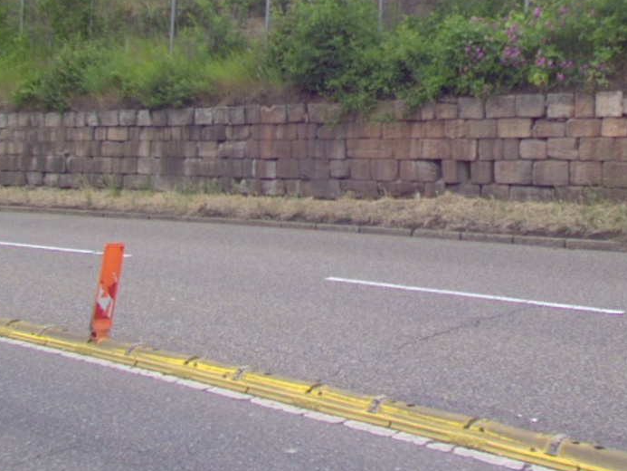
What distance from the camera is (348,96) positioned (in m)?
13.4

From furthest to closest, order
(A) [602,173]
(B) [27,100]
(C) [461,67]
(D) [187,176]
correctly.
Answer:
1. (B) [27,100]
2. (D) [187,176]
3. (C) [461,67]
4. (A) [602,173]

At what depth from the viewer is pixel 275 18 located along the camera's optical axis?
15241 millimetres

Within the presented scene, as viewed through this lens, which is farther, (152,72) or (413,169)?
(152,72)

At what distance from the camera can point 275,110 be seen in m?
14.2

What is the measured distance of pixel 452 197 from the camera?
12.5m

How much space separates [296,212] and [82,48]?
22.5 ft

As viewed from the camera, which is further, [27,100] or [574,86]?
[27,100]

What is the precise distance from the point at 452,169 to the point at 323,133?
7.66 ft

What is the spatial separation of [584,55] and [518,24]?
101 cm

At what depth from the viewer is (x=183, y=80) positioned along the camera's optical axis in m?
15.7

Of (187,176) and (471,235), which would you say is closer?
(471,235)

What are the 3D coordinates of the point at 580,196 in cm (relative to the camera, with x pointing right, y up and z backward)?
(335, 48, -1125)

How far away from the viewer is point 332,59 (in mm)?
13449

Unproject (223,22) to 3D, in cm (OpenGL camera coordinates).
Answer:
(-166, 379, -1628)

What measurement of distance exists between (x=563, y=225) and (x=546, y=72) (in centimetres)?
192

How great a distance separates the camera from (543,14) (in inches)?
456

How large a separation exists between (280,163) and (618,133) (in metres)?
5.48

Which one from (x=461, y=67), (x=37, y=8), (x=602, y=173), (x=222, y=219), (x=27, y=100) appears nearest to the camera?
(x=602, y=173)

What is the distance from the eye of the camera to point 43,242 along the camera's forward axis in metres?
13.4

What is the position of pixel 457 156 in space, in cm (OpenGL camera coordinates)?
(198, 105, -1230)

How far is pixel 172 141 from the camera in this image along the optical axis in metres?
15.9

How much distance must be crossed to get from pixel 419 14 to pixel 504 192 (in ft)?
14.3
